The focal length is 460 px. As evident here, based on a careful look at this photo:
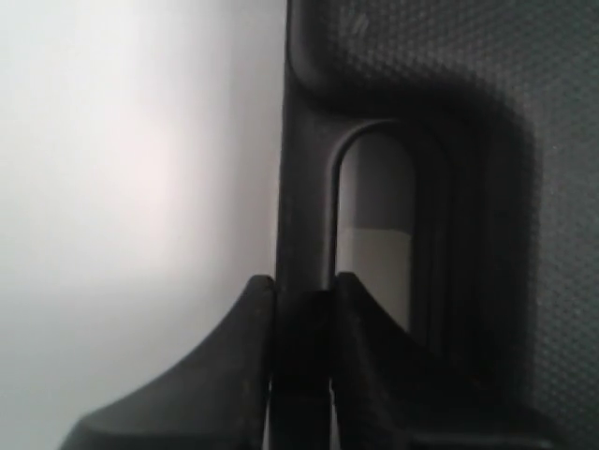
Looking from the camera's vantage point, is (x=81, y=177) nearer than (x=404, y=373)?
No

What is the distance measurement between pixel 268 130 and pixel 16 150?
7.6 centimetres

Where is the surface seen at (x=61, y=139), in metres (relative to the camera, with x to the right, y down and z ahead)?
(-0.071, -0.020, 0.140)

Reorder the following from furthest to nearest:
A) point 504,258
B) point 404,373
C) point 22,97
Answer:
point 22,97
point 504,258
point 404,373

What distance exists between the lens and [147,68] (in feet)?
0.462

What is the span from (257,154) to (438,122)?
59mm

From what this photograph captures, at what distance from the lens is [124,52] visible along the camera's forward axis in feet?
0.461

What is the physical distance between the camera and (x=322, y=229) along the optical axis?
0.106 m

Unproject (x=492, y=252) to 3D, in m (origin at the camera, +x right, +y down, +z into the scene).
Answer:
(0.039, 0.010, 0.094)

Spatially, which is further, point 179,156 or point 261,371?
point 179,156

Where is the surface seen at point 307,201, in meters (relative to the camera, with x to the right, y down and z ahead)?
(0.002, -0.001, 0.106)

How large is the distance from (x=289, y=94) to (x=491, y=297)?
0.202ft

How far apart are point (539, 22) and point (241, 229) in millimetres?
93

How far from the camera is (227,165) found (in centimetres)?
14.2

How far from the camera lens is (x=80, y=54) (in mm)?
140

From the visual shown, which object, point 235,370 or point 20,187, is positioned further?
point 20,187

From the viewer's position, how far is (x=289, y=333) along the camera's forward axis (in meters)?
0.106

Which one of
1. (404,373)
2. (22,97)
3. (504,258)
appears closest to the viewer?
(404,373)

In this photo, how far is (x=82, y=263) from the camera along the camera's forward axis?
5.55 inches

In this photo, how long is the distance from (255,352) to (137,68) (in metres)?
0.100

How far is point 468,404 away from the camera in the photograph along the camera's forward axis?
6.1cm

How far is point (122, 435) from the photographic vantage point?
0.167 feet

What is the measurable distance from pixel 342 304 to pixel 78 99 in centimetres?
10.1
